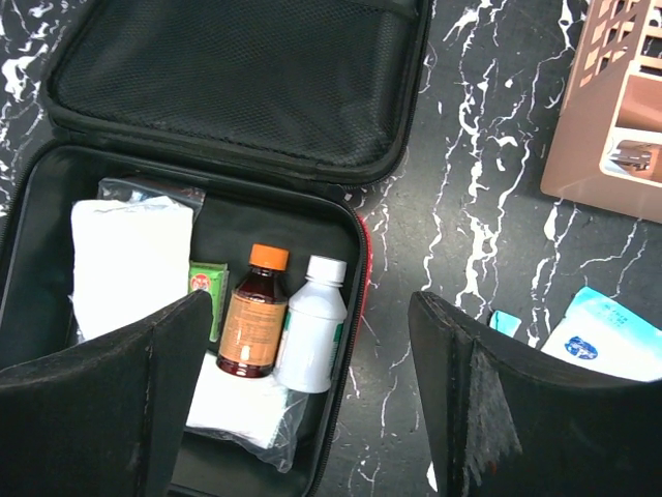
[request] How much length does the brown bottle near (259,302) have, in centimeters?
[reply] 9.9 cm
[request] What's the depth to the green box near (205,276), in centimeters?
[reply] 32.6 cm
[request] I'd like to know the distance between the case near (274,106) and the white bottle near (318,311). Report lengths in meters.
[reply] 0.146 m
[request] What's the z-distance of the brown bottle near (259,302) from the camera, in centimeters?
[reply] 30.3 cm
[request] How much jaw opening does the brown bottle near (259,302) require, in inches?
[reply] 1.7 in
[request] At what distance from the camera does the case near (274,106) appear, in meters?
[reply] 0.271 m
